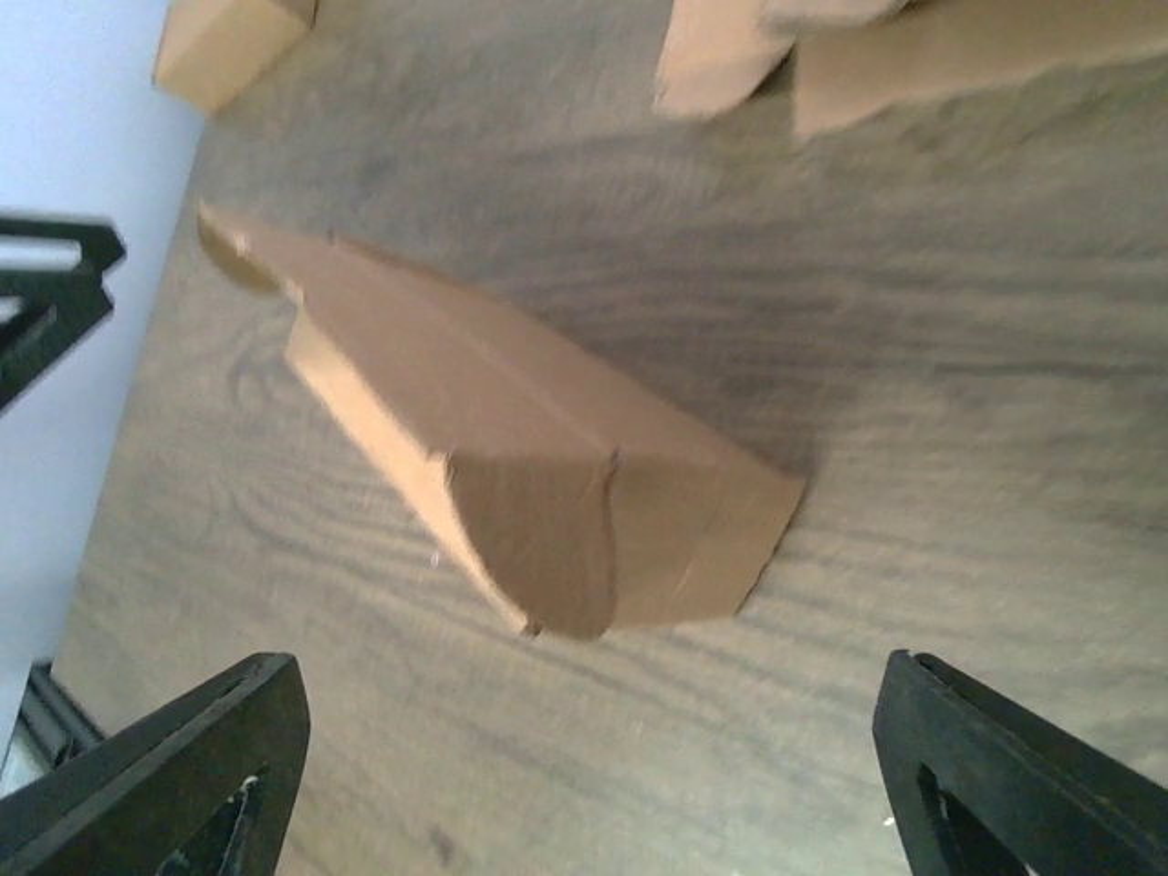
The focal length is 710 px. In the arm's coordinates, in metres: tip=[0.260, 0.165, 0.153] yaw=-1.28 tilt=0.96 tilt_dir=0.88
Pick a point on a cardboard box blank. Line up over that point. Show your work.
Cardboard box blank: pixel (597, 511)
Spot straight below the gripper: (902, 681)
Offset right in the image ≈ -0.032 m
Offset up in the image ≈ 0.037 m
Image right, in the arm's axes = (cos(yaw), sin(yaw)) = (cos(-1.28), sin(-1.28)) = (0.287, -0.958)
Image up, in the arm's axes = (-sin(yaw), cos(yaw)) = (0.958, 0.287)
Move = offset right × image right + offset up × image up = -0.032 × (0.287, -0.958) + 0.037 × (0.958, 0.287) = (0.026, 0.041) m
Goal = tip + move = (0.260, 0.165) + (0.026, 0.041) = (0.286, 0.206) m
Length of the move = √(0.026² + 0.041²) = 0.049 m
Lined up to begin with (within 0.02 m)? 0.049 ≥ 0.02, so no
